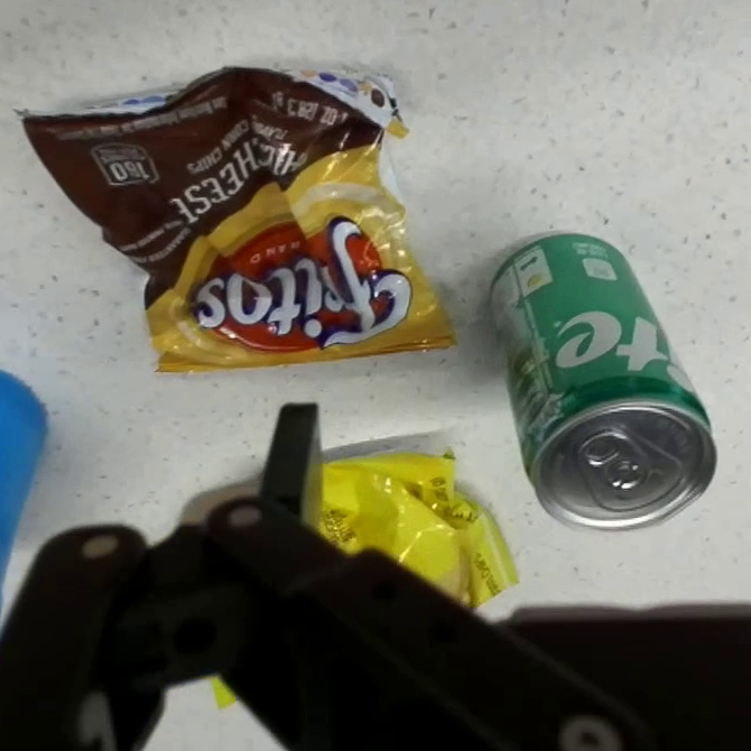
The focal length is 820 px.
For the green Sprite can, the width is 0.052 m.
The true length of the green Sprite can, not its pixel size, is 0.108 m.
